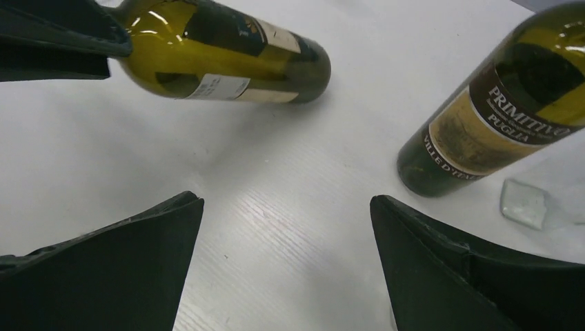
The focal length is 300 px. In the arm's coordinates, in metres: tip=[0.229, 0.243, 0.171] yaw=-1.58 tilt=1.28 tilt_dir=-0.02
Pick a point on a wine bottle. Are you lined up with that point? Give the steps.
Wine bottle: at (512, 110)
Spot straight below the gripper: (278, 247)
Gap right in the image ≈ 0.140 m
Gap up in the image ≈ 0.061 m
Image right, in the arm's axes = (cos(yaw), sin(yaw)) = (cos(-1.58), sin(-1.58)) = (-0.009, -1.000)
Image up, in the arm's axes = (-sin(yaw), cos(yaw)) = (1.000, -0.009)
Move = gap right × image right + gap up × image up = 0.140 × (-0.009, -1.000) + 0.061 × (1.000, -0.009) = (0.060, -0.141) m
Target = tip + move = (0.229, 0.243) + (0.060, -0.141) = (0.289, 0.102) m
Length of the move = √(0.060² + (-0.141)²) = 0.153 m
Lined up (within 0.02 m)? 0.153 ≥ 0.02, so no
